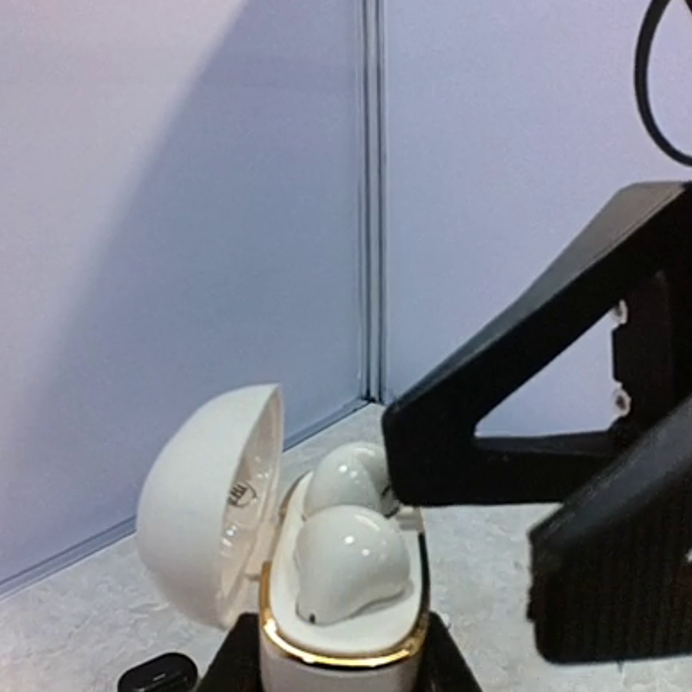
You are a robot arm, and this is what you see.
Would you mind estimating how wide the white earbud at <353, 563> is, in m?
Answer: about 0.014 metres
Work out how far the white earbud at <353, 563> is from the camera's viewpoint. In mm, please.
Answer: about 72 millimetres
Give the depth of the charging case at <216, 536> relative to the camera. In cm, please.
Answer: about 7.0 centimetres
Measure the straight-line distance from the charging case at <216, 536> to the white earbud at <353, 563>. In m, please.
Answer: about 0.017 metres
